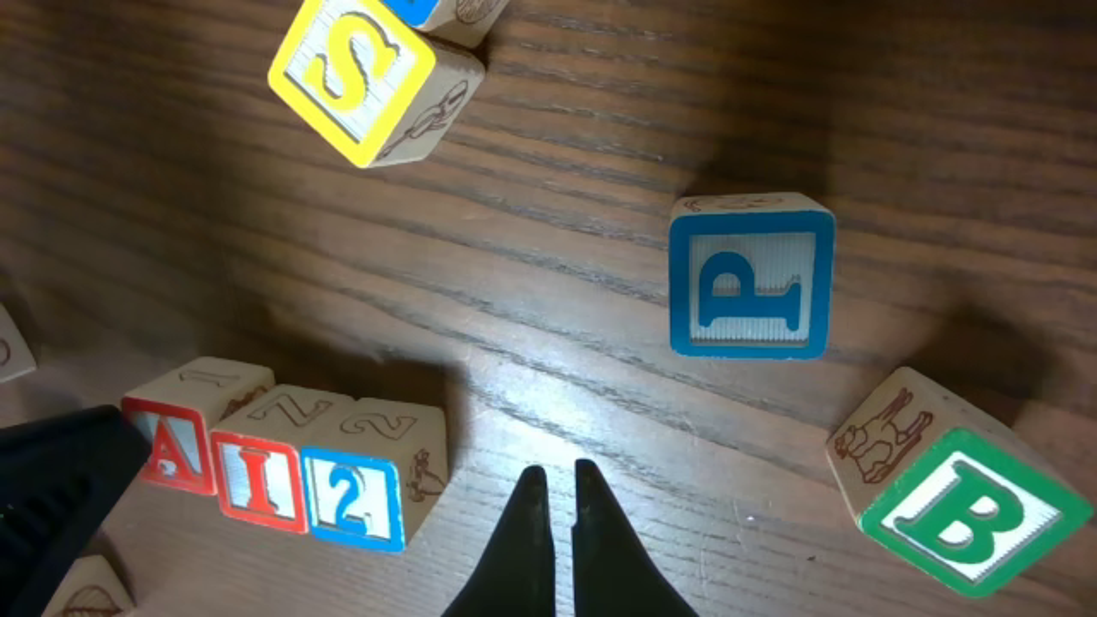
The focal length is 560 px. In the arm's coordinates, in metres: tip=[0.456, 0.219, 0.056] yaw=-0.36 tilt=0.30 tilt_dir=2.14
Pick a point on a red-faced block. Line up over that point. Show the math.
Red-faced block: pixel (257, 439)
Going straight down, the gripper lands at: (598, 379)
Gap right in the picture: about -0.089 m
Gap up in the picture: about -0.016 m
Picture right, in the arm's axes = (cos(yaw), sin(yaw)) = (cos(-0.36), sin(-0.36)) = (0.936, -0.352)
Picture up, in the arm's axes = (-sin(yaw), cos(yaw)) = (0.352, 0.936)
Move = gap right * picture right + gap up * picture up = -0.089 * (0.936, -0.352) + (-0.016) * (0.352, 0.936) = (-0.089, 0.016) m
Target = tip + move = (0.456, 0.219) + (-0.089, 0.016) = (0.367, 0.235) m
Distance to move = sqrt((-0.089)^2 + 0.016^2) = 0.090 m
Already lined up (within 0.02 m)? 0.090 >= 0.02, so no
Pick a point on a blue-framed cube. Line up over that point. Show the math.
Blue-framed cube: pixel (352, 480)
Going straight down, the gripper lands at: (598, 379)
Gap right in the picture: about -0.060 m
Gap up in the picture: about -0.025 m
Picture right, in the arm's axes = (cos(yaw), sin(yaw)) = (cos(-0.36), sin(-0.36)) = (0.936, -0.352)
Picture up, in the arm's axes = (-sin(yaw), cos(yaw)) = (0.352, 0.936)
Move = gap right * picture right + gap up * picture up = -0.060 * (0.936, -0.352) + (-0.025) * (0.352, 0.936) = (-0.065, -0.002) m
Target = tip + move = (0.456, 0.219) + (-0.065, -0.002) = (0.391, 0.217) m
Distance to move = sqrt((-0.065)^2 + (-0.002)^2) = 0.065 m
Already lined up (within 0.02 m)? 0.065 >= 0.02, so no
